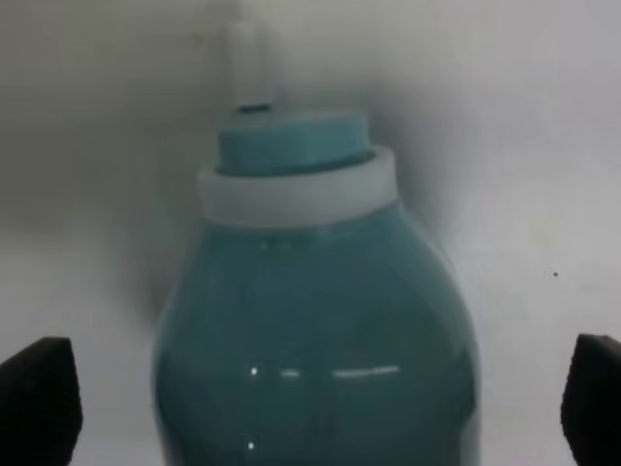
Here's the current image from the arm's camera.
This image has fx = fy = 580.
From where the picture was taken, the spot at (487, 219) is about 16 cm away.
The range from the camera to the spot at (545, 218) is 16 cm.
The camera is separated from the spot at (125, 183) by 16 cm.
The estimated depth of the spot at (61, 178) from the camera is 16 cm.
